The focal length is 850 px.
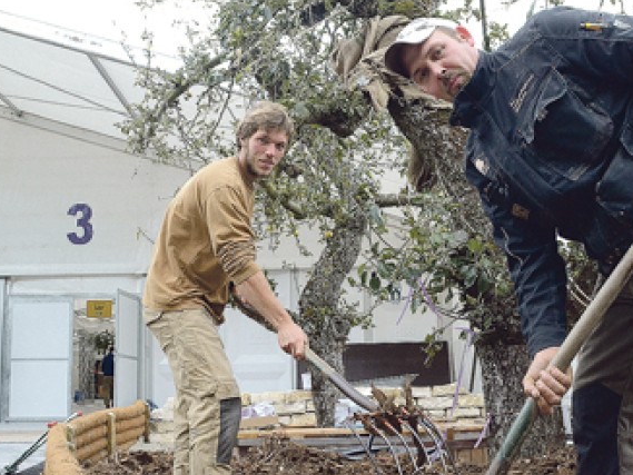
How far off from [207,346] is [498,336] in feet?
4.77

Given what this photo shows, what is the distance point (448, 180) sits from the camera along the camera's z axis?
13.0 feet

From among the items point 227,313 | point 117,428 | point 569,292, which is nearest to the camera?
point 569,292

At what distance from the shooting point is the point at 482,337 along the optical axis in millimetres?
3824

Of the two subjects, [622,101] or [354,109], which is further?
[354,109]

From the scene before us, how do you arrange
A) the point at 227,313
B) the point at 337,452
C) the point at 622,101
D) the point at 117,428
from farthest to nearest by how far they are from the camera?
the point at 227,313 → the point at 117,428 → the point at 337,452 → the point at 622,101

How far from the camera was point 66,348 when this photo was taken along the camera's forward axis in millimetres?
14417

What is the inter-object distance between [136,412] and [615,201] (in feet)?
16.4

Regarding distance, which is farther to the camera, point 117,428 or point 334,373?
point 117,428

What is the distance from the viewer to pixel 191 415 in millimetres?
2906

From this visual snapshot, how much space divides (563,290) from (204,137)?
3.10m

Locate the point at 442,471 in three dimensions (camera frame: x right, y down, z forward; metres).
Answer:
(0.41, 0.77, 2.77)

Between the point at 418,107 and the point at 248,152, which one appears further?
the point at 418,107

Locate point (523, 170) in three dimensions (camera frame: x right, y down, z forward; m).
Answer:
(0.53, -0.17, 2.13)

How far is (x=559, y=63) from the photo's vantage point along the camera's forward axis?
2060mm

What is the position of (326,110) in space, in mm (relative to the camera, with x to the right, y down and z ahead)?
(54, -651, 4379)

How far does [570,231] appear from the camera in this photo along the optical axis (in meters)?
2.21

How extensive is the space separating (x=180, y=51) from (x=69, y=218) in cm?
1024

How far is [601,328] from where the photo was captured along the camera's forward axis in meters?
2.17

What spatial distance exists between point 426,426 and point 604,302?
3.43ft

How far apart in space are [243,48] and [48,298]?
1143 cm

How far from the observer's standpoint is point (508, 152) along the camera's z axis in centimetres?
216

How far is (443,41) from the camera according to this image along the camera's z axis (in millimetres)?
2224
